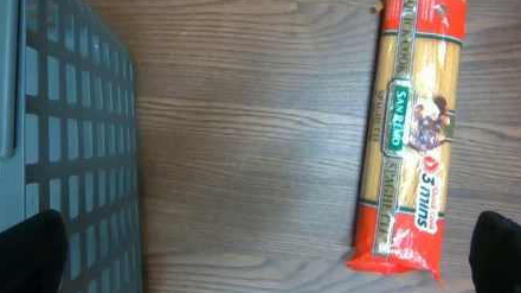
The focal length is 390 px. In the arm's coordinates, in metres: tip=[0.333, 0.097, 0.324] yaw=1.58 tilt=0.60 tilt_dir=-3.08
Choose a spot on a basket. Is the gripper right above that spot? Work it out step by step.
Basket: at (10, 78)
Going straight down, the gripper lands at: (272, 169)
Offset right in the picture ≈ -0.112 m
Offset up in the picture ≈ 0.049 m
Picture right, in the arm's axes = (cos(yaw), sin(yaw)) = (cos(1.58), sin(1.58)) = (-0.009, 1.000)
Picture up, in the arm's axes = (-sin(yaw), cos(yaw)) = (-1.000, -0.009)
Move = offset right × picture right + offset up × picture up = -0.112 × (-0.009, 1.000) + 0.049 × (-1.000, -0.009) = (-0.048, -0.112) m
Target = tip + move = (0.333, 0.097) + (-0.048, -0.112) = (0.285, -0.015) m
Distance to move = √((-0.048)² + (-0.112)²) = 0.122 m
Lined up (within 0.02 m)? 0.122 ≥ 0.02, so no
